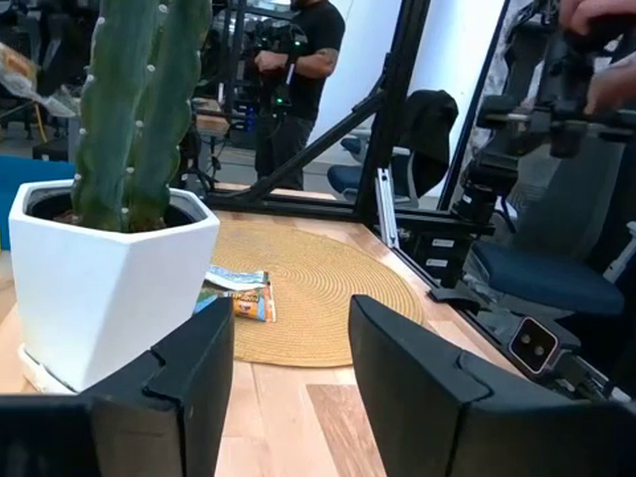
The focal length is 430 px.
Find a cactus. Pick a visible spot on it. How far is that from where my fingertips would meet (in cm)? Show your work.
Where the fingertips would meet: at (296, 317), depth ≈ 11.0 cm
Cactus: at (151, 31), depth ≈ 24.4 cm
Forward = object depth − fingertip depth = 24.4 − 11.0 = 13.4 cm
Right of the fingertips ≈ -7.0 cm
Down from the fingertips ≈ -14.0 cm
Straight-line distance = √(forward² + right² + down²) = √(13.4² + (-7.0)² + (-14.0)²) = 20.6 cm
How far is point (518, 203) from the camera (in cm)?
213.6
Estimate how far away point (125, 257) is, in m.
0.256
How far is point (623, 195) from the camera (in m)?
1.910
